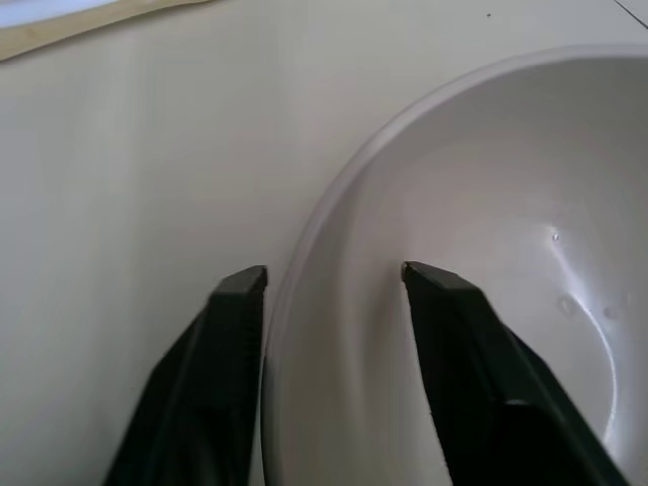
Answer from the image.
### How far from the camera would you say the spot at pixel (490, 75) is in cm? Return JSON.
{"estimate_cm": 8.5}

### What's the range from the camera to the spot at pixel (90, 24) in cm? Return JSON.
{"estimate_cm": 15.2}

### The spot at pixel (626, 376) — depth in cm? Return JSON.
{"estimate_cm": 11.1}

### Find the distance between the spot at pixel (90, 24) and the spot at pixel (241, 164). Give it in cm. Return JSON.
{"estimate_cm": 8.5}

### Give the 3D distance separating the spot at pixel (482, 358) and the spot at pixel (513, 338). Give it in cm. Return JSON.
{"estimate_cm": 0.8}

